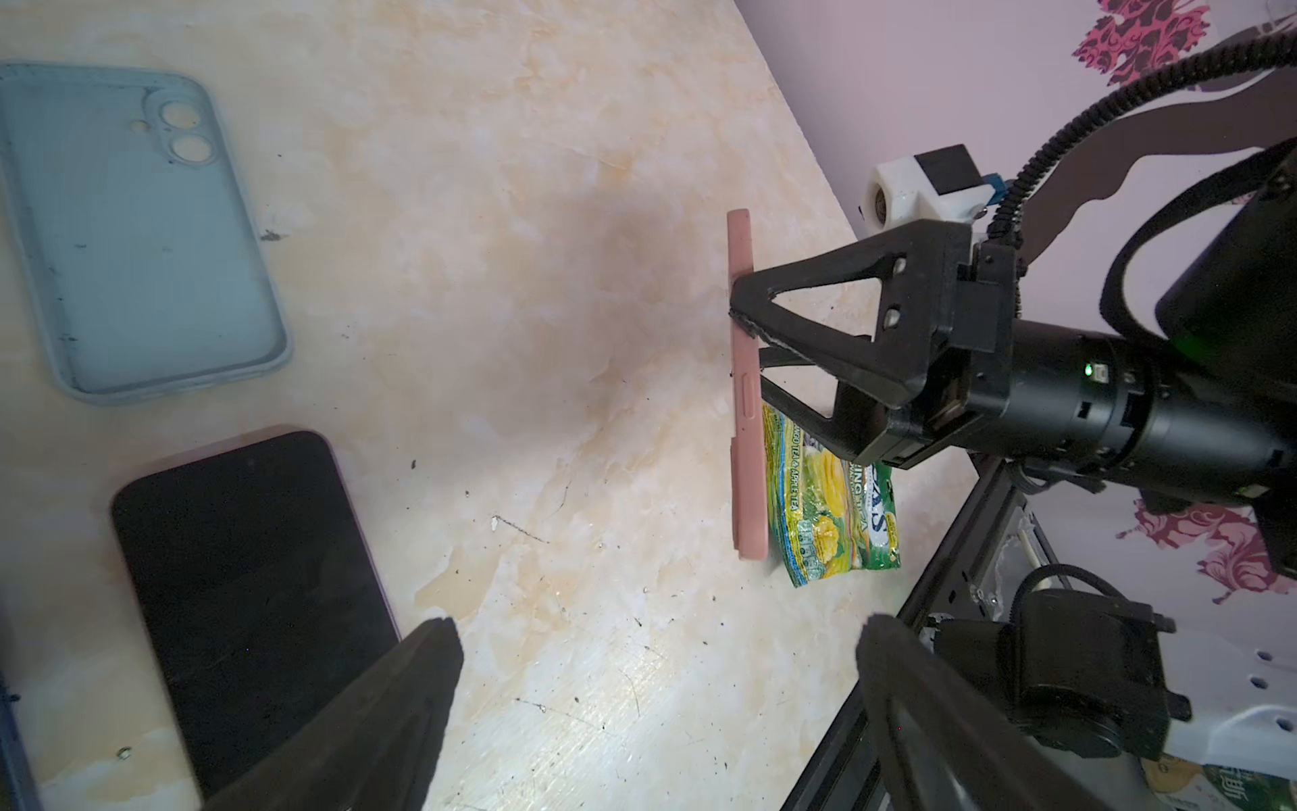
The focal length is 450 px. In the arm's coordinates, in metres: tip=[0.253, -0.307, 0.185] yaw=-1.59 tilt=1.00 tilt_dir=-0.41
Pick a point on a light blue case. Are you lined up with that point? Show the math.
Light blue case: pixel (155, 302)
Spot straight below the gripper: (475, 624)
Gap right in the image ≈ -0.156 m
Gap up in the image ≈ 0.124 m
Image right, in the arm's axes = (cos(yaw), sin(yaw)) = (cos(-1.59), sin(-1.59)) = (-0.019, -1.000)
Image up, in the arm's axes = (-sin(yaw), cos(yaw)) = (1.000, -0.019)
Move = gap right × image right + gap up × image up = -0.156 × (-0.019, -1.000) + 0.124 × (1.000, -0.019) = (0.127, 0.154) m
New position = tip + move = (0.253, -0.307) + (0.127, 0.154) = (0.380, -0.153) m
Distance to move = √(0.127² + 0.154²) = 0.200 m
Lined up (within 0.02 m)? 0.200 ≥ 0.02, so no
